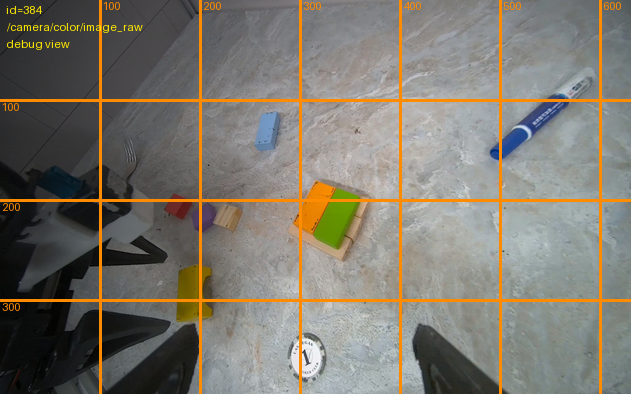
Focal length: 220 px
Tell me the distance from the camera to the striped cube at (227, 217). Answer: 31.1 cm.
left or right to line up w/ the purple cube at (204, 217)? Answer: Left.
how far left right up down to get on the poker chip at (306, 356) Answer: 0.6 cm to the right, then 14.0 cm down.
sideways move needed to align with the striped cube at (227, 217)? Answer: 10.3 cm to the left.
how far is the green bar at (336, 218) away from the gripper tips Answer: 16.2 cm.
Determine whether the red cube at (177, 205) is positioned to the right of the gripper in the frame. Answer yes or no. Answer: No.
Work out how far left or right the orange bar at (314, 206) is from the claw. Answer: 1.5 cm to the right.
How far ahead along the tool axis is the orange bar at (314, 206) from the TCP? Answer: 17.4 cm.
